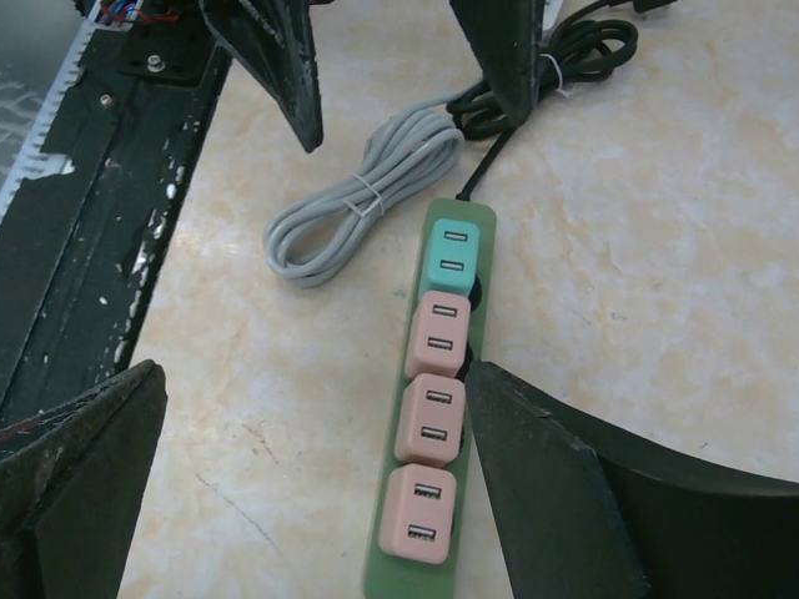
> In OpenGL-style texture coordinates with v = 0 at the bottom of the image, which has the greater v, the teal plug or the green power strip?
the teal plug
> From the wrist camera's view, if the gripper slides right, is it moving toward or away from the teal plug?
toward
